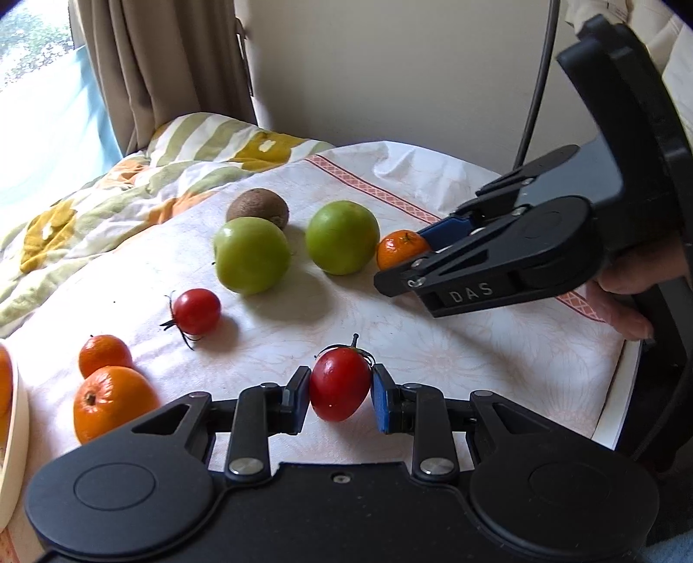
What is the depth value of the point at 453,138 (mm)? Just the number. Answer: 715
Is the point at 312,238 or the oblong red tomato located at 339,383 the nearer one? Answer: oblong red tomato located at 339,383
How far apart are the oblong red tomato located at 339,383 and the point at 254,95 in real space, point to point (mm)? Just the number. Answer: 1455
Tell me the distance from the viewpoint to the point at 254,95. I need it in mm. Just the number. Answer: 1175
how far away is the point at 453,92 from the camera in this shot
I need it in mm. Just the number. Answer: 629
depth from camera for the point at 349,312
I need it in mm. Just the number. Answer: 214
